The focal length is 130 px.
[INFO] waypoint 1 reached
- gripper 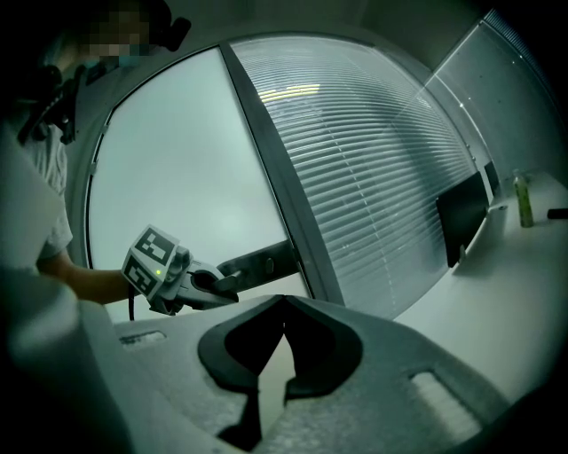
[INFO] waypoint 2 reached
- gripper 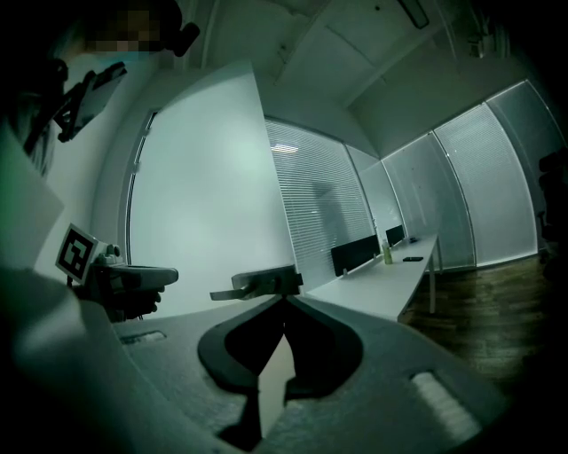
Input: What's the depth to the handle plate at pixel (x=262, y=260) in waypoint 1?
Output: 11.5 inches
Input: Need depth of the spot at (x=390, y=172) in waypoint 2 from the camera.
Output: 80.8 inches
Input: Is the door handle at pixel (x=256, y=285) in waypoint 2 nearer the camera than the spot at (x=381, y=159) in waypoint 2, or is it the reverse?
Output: the door handle at pixel (x=256, y=285) in waypoint 2
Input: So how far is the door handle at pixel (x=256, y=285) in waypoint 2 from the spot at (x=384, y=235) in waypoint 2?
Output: 70.9 inches
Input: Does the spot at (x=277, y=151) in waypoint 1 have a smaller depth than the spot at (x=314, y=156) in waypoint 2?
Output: yes
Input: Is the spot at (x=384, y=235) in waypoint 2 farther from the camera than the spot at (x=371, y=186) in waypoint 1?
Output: yes
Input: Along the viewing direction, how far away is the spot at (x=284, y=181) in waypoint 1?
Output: 11.1 inches
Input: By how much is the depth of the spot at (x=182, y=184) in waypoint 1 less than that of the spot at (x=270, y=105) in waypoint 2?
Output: 31.0 inches
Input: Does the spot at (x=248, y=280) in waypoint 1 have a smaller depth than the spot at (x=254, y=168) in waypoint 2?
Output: yes
